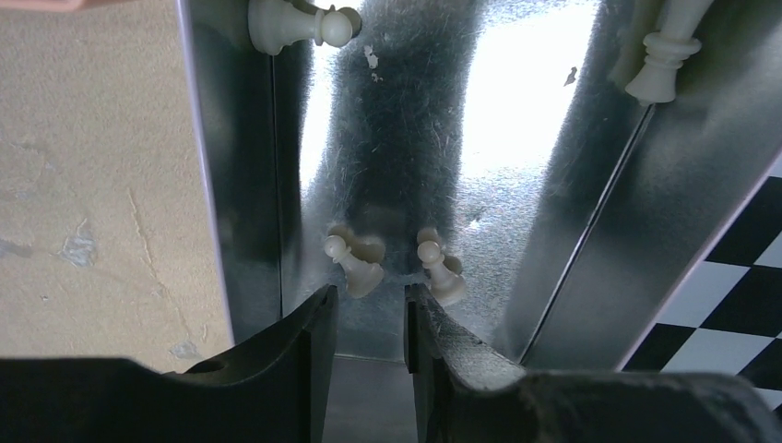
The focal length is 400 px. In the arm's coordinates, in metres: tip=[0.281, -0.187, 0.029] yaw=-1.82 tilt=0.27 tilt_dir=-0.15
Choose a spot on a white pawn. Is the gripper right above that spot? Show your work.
White pawn: at (365, 272)
Going straight down, the gripper lands at: (377, 276)
Offset right in the image ≈ -0.005 m
Offset up in the image ≈ 0.002 m
Image right, in the arm's axes = (cos(yaw), sin(yaw)) = (cos(-1.82), sin(-1.82)) = (-0.247, -0.969)
Image up, in the arm's axes = (-sin(yaw), cos(yaw)) = (0.969, -0.247)
Move = offset right × image right + offset up × image up = -0.005 × (-0.247, -0.969) + 0.002 × (0.969, -0.247) = (0.003, 0.004) m
Target = tip + move = (0.281, -0.187) + (0.003, 0.004) = (0.284, -0.183) m
Length of the move = √(0.003² + 0.004²) = 0.005 m
Lined up (within 0.02 m)? 0.005 < 0.02, so yes
